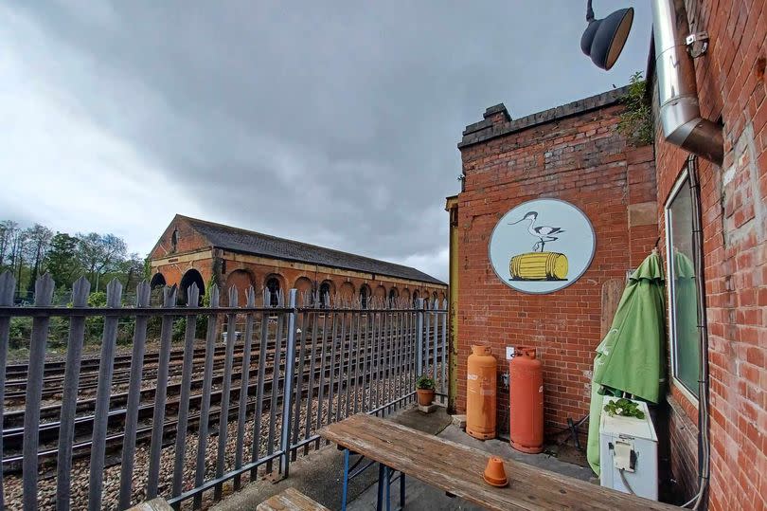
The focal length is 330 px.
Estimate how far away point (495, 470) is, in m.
1.89
